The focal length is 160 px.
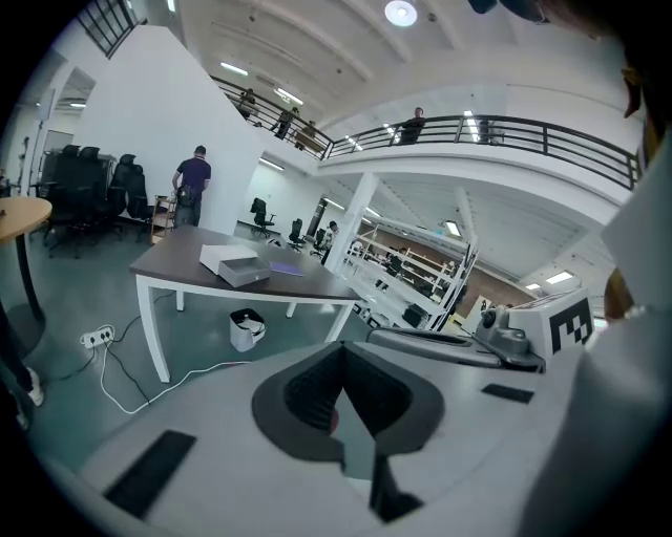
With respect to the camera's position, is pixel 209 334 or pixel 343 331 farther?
pixel 343 331

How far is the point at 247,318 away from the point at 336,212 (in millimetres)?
6504

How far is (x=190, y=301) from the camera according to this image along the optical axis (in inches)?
49.21

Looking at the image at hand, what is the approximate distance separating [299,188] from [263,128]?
2.70 meters

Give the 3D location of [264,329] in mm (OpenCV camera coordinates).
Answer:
(-566, 501, 1120)

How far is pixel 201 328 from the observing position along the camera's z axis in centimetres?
106.8

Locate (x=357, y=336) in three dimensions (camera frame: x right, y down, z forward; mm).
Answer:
(284, 971, 2058)

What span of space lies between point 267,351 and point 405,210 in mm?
5192

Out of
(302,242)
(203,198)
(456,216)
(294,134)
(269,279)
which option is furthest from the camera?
(302,242)

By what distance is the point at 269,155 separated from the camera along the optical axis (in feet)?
14.47

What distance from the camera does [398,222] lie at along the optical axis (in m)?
2.37

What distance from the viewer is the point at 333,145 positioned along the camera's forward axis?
4.61m

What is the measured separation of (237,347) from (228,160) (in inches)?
121.25

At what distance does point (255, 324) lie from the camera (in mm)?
1123

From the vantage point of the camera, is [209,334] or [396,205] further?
[396,205]

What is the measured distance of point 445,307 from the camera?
1.94 metres

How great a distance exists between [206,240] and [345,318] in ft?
3.64

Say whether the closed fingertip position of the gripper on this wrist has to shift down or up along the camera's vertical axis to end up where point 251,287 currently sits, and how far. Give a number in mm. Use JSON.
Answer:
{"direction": "down", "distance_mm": 45}

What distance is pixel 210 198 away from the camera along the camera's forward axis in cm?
233.9

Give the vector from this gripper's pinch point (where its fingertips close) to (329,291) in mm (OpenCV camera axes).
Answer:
(-56, 106, 872)

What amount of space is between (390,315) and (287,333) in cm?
160.3

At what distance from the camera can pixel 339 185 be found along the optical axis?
5854 mm

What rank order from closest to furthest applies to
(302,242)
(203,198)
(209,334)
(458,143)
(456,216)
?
(209,334) → (458,143) → (203,198) → (456,216) → (302,242)

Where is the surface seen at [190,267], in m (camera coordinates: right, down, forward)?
(-0.627, 0.010, 0.537)

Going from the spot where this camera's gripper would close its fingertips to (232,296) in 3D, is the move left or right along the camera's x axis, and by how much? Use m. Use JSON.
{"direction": "left", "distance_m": 0.461}

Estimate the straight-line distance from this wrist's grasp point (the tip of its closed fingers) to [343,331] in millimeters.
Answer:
2083

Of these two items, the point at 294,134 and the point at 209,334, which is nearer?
the point at 209,334
